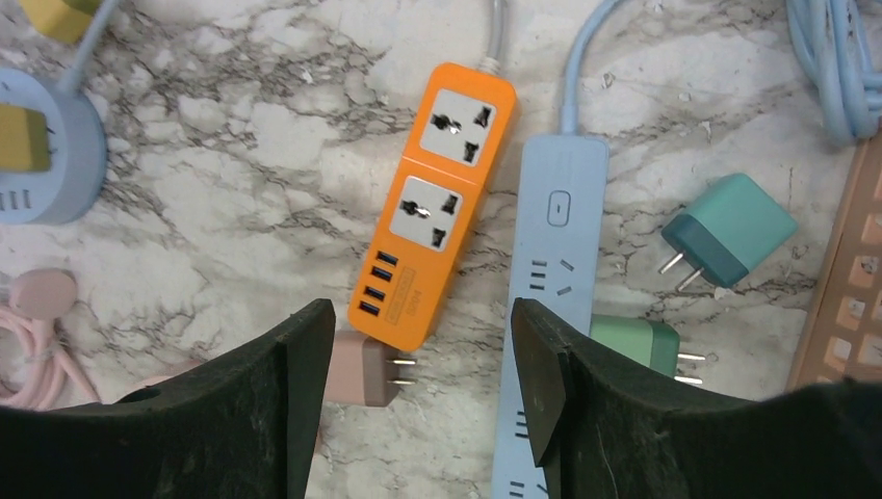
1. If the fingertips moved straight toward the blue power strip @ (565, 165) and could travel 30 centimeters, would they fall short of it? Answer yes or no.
no
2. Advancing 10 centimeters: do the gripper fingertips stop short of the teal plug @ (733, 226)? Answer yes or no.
no
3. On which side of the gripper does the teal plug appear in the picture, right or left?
right
